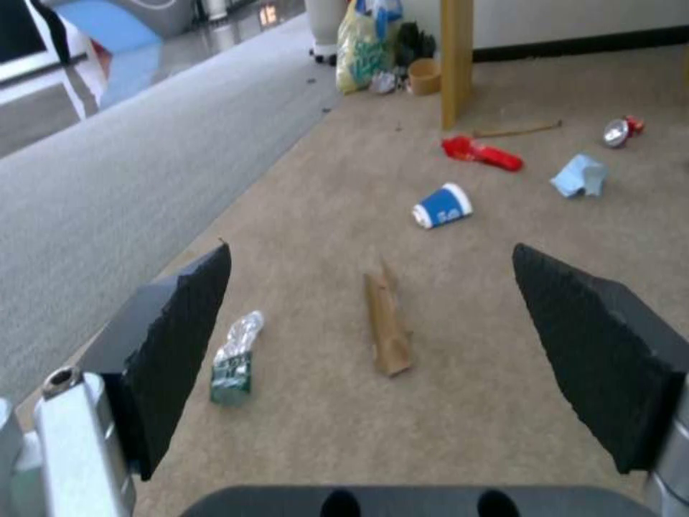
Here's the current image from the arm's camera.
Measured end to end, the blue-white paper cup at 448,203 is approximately 4.8 inches.
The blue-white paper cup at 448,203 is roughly 3.0 inches across.
